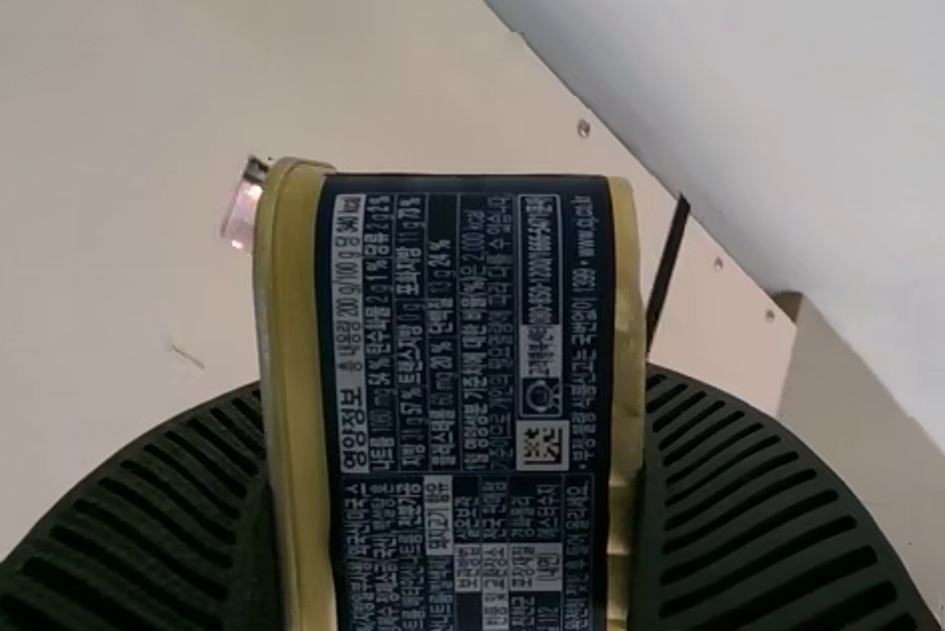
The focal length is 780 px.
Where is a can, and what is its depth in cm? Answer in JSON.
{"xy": [451, 319], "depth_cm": 9.7}
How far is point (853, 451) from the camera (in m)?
1.167
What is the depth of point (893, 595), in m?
0.084
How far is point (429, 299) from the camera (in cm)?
9.7
